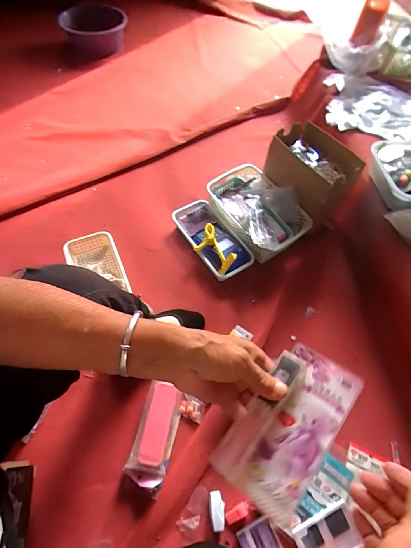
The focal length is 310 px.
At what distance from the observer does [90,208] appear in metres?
0.943

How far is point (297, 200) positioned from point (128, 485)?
2.716 feet

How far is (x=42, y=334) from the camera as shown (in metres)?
0.270

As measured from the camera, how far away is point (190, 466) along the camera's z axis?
64.1 centimetres

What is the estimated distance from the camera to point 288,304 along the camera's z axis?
0.840 m

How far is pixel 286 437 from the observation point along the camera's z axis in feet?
0.933

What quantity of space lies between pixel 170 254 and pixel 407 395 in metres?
0.683

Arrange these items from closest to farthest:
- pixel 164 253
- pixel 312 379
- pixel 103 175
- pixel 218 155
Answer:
pixel 312 379 → pixel 164 253 → pixel 103 175 → pixel 218 155

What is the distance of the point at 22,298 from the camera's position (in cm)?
27.6

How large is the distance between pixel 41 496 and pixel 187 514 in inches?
11.52

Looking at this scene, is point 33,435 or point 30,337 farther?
point 33,435

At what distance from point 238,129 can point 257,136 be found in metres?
0.085

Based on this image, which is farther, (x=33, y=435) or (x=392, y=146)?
(x=392, y=146)

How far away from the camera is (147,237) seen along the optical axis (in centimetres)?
91.5

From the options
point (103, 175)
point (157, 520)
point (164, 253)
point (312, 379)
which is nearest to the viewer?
point (312, 379)

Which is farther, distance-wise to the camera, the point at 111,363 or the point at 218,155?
the point at 218,155

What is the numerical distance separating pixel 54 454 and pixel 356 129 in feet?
4.026

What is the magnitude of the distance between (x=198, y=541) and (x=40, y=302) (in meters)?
0.585

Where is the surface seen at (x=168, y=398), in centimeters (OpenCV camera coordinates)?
(-8.2, 27.5, 67.4)

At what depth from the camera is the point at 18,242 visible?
2.984ft

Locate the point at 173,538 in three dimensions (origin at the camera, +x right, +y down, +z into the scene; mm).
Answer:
(-62, 507, 586)

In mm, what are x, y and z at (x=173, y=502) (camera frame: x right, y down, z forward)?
(-64, 454, 607)

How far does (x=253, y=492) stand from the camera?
0.265 metres
